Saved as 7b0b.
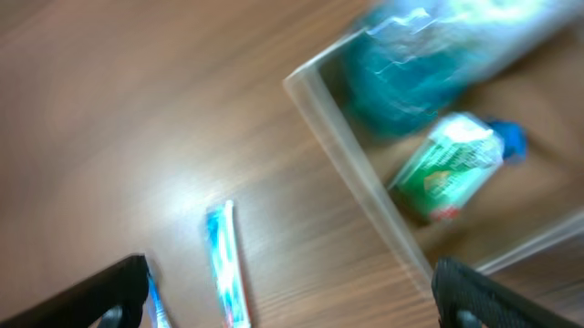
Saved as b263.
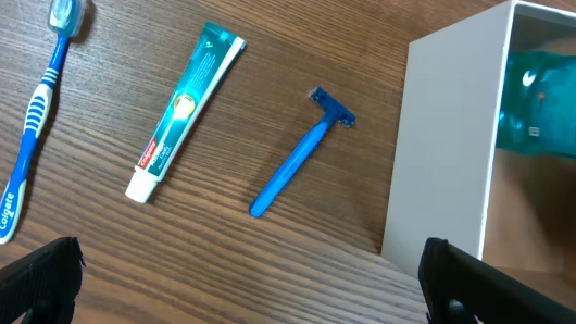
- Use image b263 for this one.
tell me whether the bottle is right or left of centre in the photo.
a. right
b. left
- a.
